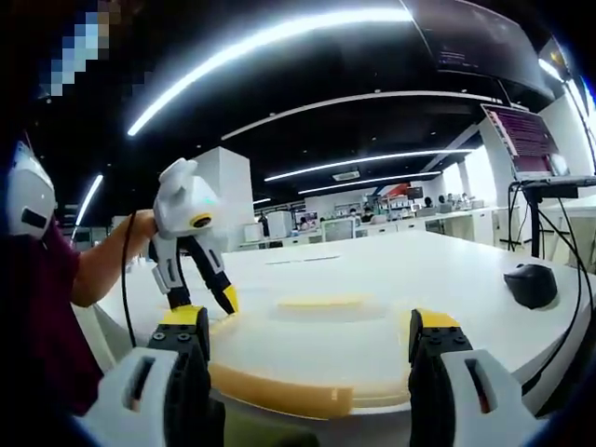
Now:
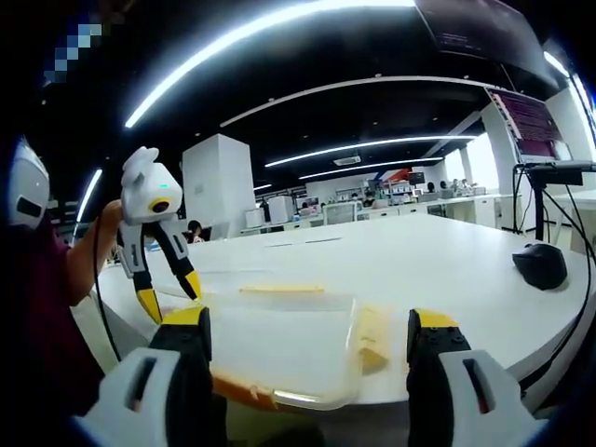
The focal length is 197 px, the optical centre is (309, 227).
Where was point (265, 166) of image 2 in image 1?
[265, 180]
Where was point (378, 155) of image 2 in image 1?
[377, 169]
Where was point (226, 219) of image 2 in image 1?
[225, 233]
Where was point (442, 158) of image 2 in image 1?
[440, 172]
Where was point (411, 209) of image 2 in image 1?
[409, 224]
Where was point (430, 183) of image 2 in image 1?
[428, 198]
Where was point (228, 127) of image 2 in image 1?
[229, 140]
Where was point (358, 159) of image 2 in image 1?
[358, 174]
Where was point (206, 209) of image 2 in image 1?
hidden
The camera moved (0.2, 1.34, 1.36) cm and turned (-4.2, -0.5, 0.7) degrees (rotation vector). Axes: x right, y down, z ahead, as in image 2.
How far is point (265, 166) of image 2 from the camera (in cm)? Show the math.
Same point in image 1: (265, 180)
Lens distortion: small
Corrected for the turn = (265, 180) rotated by (4.2, 0.5, -0.7) degrees = (265, 165)
Shift in y = 165 - 166 = -1 px, too small to triangulate
Depth ≈ 474.8 cm
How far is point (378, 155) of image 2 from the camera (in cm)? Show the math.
Same point in image 1: (377, 169)
Lens distortion: too large to triangulate
Depth ≈ 496.0 cm
